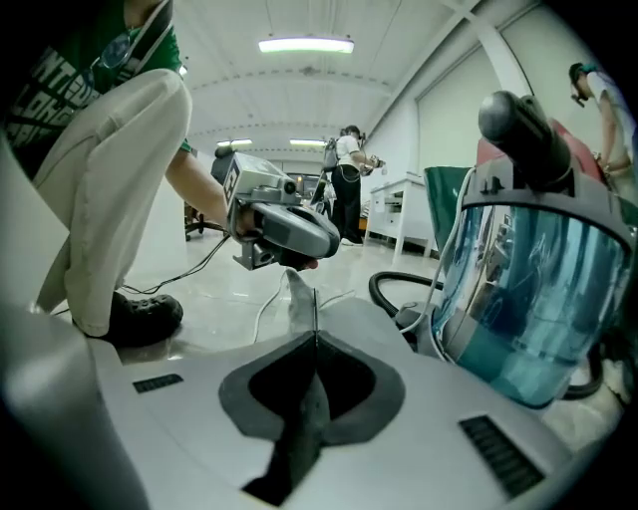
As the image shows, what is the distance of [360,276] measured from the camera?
72.3 cm

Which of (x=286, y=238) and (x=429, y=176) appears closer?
(x=286, y=238)

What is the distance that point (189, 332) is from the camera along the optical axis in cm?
25.9

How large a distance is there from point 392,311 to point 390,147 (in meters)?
3.221

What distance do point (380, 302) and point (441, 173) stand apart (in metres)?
0.706

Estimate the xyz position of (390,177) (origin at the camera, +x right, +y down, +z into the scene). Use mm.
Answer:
(1335, -1483, 2417)

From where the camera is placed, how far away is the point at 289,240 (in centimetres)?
14.5

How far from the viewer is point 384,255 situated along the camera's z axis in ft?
4.147

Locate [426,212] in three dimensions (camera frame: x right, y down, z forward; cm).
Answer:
(112.8, -47.7, 133.4)

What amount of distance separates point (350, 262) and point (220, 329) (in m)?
0.798

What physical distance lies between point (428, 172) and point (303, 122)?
13.670 feet

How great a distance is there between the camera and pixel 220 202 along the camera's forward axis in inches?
9.52

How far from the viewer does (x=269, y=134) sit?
373.0 cm

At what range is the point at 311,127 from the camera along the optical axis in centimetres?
340.7

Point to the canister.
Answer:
[528, 288]

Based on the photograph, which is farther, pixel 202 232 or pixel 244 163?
pixel 202 232

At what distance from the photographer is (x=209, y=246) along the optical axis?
103.7cm

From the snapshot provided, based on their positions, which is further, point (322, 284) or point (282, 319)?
point (322, 284)
